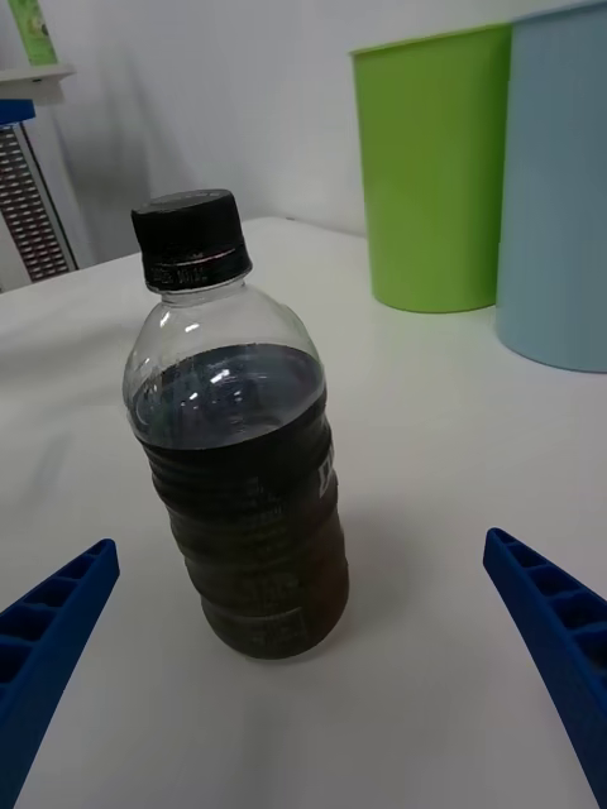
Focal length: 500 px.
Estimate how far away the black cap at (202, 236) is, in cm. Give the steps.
Real span ~ 2.8 cm
Edges: (142, 251), (241, 228)
Apparent span = sqrt((241 - 142)**2 + (251 - 228)**2) = 102 px
Distance from the camera = focal length * real span / apparent span = 500 * 2.8 / 102 = 13.7 cm
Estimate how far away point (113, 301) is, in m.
0.65
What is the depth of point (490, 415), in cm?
33.8
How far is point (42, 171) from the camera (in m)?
1.77
